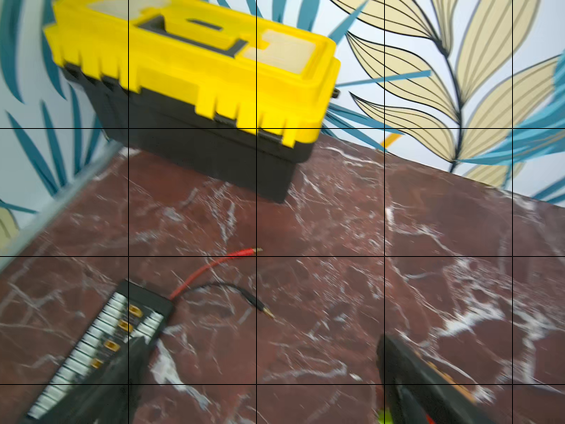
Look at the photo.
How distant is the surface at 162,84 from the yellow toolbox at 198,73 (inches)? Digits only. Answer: 1.9
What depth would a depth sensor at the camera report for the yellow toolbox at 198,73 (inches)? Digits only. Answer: 10.0
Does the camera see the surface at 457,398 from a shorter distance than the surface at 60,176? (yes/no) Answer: Yes.
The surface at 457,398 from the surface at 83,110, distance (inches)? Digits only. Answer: 20.6
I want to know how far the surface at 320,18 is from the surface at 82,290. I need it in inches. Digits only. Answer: 19.7
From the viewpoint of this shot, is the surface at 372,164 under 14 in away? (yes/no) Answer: No.
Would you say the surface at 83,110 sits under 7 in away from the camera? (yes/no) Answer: No.
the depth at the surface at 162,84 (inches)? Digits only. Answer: 10.3
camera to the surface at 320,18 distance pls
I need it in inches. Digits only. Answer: 15.6
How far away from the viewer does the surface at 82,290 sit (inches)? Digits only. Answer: 9.9
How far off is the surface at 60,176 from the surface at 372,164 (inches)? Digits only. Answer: 21.9
